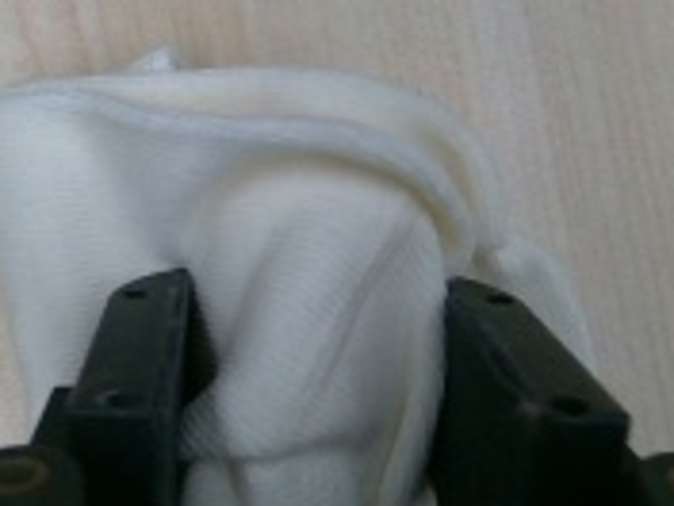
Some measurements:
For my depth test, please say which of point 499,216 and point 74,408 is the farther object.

point 499,216

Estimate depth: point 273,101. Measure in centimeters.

roughly 9.4 centimetres

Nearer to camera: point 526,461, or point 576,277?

point 526,461

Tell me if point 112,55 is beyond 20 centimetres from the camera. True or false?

false

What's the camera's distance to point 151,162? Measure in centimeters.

roughly 9.1 centimetres

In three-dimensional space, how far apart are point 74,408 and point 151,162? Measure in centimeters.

roughly 3.4 centimetres

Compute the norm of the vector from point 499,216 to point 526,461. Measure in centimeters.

roughly 5.3 centimetres

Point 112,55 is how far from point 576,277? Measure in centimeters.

roughly 7.4 centimetres

